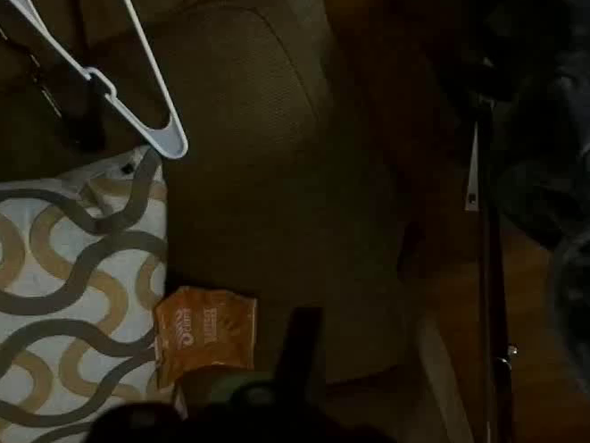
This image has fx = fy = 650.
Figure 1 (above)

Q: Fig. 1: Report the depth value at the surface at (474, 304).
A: Approx. 136.7 centimeters
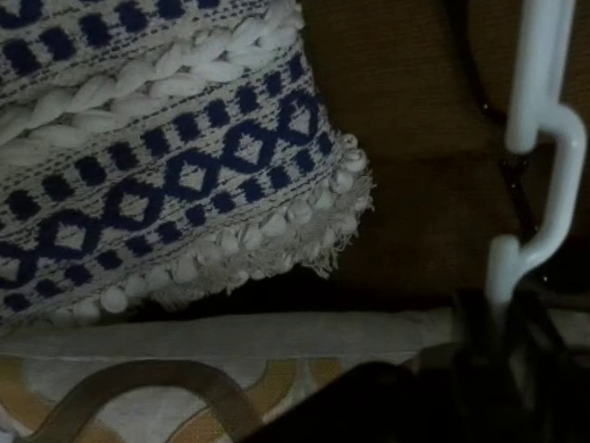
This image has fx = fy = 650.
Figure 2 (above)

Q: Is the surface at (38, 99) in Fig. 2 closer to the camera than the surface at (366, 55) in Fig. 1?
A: Yes
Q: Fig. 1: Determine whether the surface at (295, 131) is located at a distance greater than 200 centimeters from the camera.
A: No
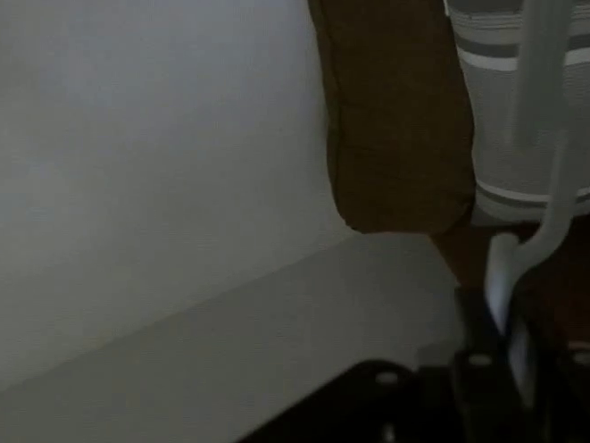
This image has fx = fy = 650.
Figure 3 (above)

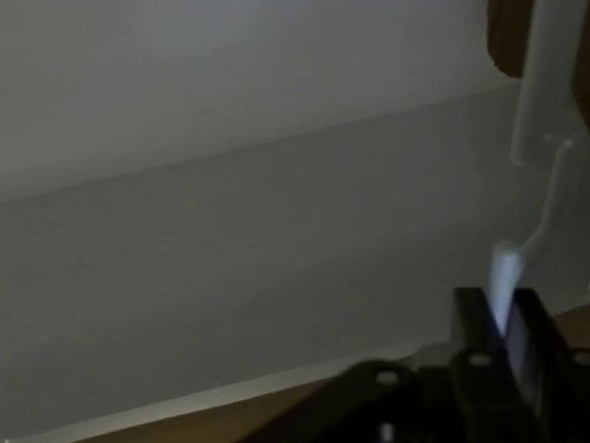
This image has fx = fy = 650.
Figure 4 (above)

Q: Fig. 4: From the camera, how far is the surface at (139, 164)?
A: Approx. 180.7 centimeters
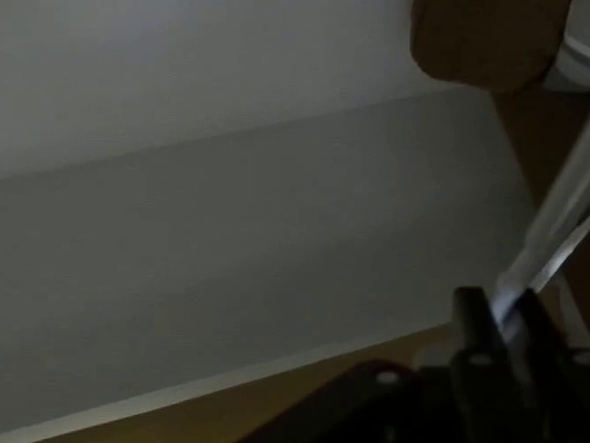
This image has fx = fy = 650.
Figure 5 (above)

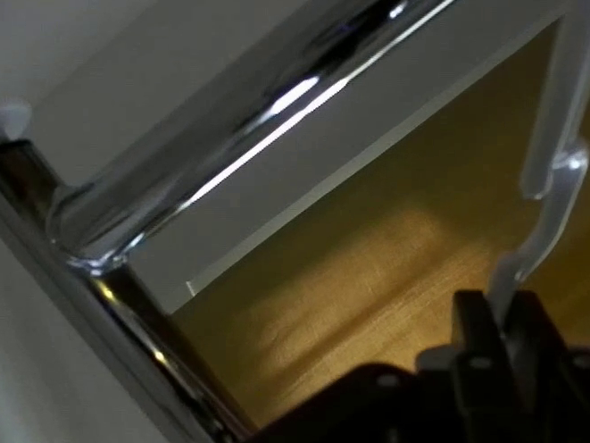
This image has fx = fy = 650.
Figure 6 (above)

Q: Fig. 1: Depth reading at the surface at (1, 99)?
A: Approx. 85.1 centimeters
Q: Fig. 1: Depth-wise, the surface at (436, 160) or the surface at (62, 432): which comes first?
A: The surface at (62, 432)
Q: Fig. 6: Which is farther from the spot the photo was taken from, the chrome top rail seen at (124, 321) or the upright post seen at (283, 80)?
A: The chrome top rail
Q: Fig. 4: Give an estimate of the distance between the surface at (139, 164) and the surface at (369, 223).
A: Approx. 63.5 centimeters
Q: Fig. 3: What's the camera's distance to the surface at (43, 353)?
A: Approx. 165.9 centimeters
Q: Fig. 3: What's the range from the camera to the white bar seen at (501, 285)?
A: Approx. 15.5 centimeters
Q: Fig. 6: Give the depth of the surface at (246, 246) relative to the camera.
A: Approx. 140.3 centimeters
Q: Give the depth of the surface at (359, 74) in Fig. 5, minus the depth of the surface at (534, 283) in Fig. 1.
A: 38.6 centimeters
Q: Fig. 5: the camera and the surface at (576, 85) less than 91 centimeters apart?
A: No
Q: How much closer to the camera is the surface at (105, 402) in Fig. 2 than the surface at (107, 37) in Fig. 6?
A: 129.8 centimeters
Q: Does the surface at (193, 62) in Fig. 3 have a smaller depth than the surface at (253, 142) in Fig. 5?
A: Yes
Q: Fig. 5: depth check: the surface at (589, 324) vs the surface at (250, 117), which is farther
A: The surface at (250, 117)
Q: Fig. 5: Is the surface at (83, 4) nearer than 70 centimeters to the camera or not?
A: No
